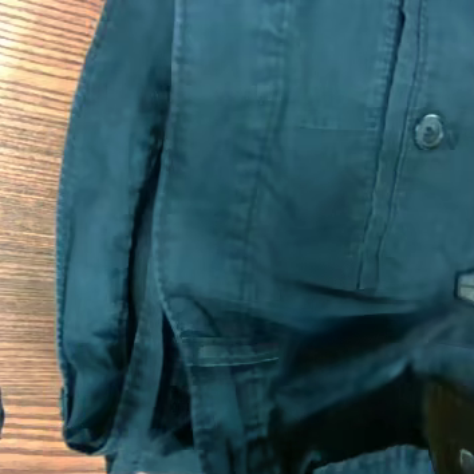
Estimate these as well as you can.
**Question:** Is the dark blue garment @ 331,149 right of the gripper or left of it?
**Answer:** right

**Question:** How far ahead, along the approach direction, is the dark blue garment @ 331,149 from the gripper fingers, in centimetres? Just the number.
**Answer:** 13.1

